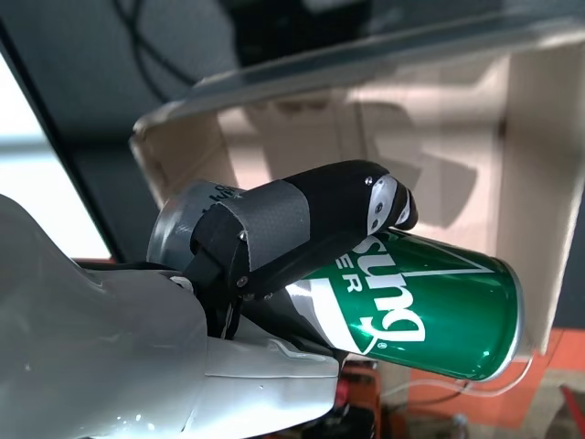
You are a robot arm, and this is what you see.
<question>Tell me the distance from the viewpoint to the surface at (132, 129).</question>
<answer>11.9 inches</answer>
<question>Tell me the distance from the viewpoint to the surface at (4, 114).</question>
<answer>12.4 inches</answer>
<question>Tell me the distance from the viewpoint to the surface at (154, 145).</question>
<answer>7.6 inches</answer>
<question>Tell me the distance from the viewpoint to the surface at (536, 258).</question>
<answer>8.7 inches</answer>
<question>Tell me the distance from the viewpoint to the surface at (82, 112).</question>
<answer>11.9 inches</answer>
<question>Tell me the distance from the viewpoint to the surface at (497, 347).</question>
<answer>4.6 inches</answer>
